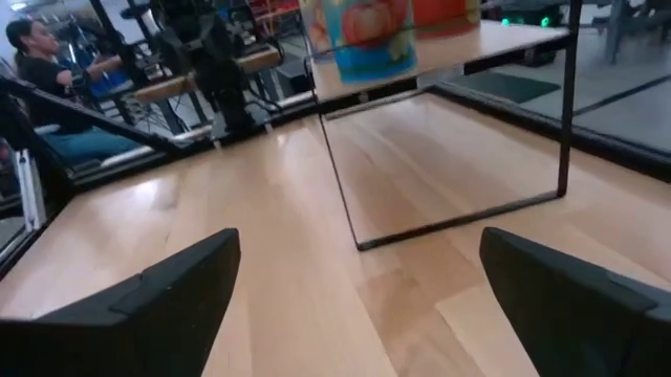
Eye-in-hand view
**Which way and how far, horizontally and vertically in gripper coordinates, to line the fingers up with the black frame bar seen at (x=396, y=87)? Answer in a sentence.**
Move 1.4 in to the right and 1.5 in up.

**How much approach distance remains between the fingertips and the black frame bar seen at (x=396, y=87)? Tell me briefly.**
Close to 6.8 in.

